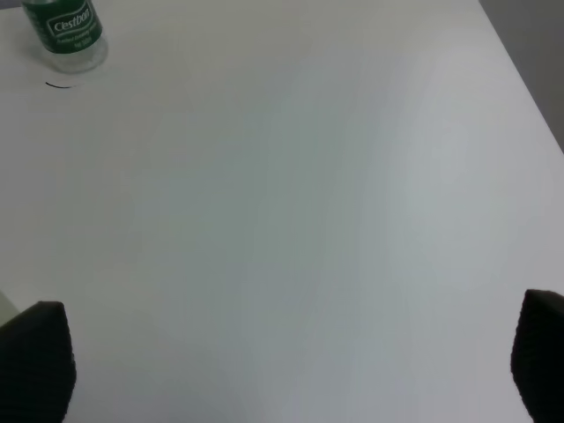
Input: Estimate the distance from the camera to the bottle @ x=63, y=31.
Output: Close to 45.4cm.
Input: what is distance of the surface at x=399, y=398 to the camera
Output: Approximately 32.4cm.
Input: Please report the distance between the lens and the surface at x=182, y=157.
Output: Looks like 43.1cm.
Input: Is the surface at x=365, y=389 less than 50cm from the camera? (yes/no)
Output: Yes.
